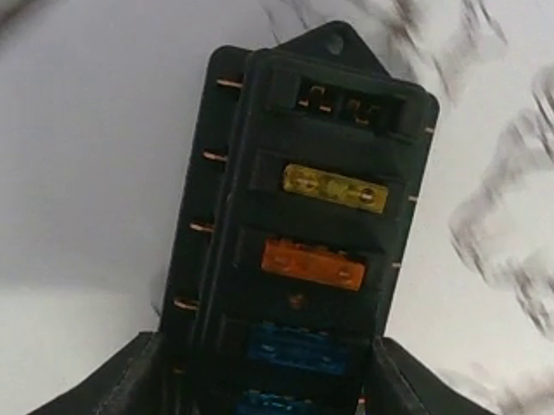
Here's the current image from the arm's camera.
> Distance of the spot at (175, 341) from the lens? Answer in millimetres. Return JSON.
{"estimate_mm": 138}
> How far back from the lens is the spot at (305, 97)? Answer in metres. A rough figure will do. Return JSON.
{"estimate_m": 0.12}
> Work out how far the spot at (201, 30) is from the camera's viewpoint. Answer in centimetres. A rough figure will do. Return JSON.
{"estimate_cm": 15}
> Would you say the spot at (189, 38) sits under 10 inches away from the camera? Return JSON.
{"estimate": true}
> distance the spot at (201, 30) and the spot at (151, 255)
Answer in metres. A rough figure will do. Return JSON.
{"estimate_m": 0.05}
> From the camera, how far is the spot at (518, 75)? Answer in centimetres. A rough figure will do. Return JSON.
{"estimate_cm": 16}
